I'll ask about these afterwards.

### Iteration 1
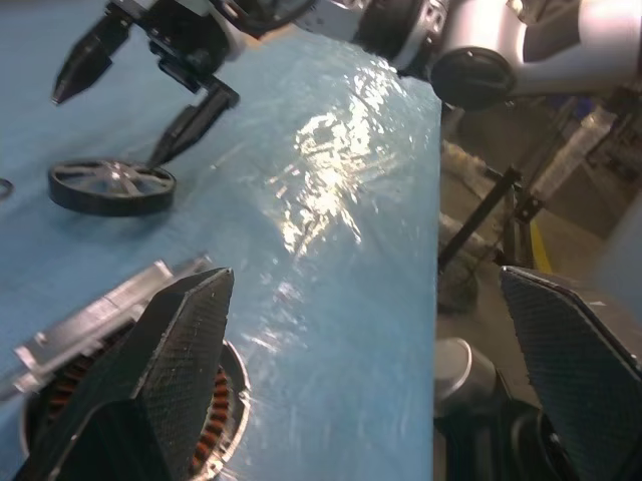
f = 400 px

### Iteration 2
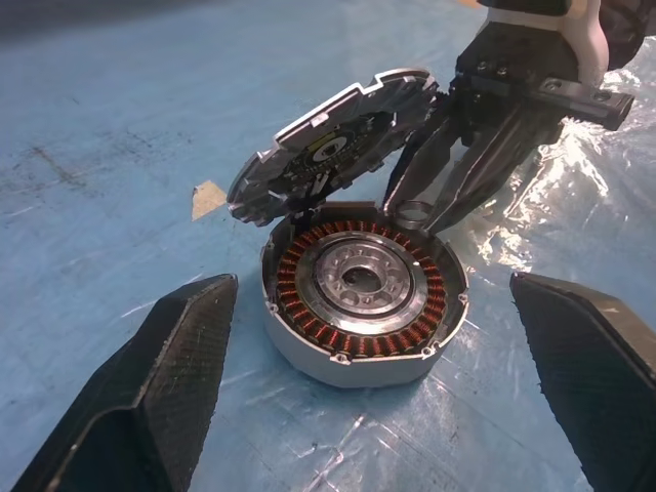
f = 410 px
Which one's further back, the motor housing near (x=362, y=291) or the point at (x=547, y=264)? the point at (x=547, y=264)
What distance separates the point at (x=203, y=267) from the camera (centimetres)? ~20.8 centimeters
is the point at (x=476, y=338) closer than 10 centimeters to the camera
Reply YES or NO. NO
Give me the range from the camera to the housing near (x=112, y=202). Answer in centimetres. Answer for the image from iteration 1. ~25.0 centimeters
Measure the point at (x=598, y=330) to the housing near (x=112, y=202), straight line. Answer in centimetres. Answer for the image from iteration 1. ~26.0 centimeters
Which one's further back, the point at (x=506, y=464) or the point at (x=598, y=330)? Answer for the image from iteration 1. the point at (x=506, y=464)
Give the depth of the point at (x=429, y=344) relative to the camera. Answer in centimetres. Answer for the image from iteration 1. ~31.2 centimeters
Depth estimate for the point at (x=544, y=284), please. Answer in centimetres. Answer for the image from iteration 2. ~8.7 centimeters
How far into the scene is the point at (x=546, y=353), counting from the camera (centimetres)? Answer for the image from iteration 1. ~8.2 centimeters
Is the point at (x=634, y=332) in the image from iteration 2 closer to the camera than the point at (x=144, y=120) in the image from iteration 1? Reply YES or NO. YES
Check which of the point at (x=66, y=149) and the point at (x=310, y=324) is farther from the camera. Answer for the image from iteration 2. the point at (x=66, y=149)
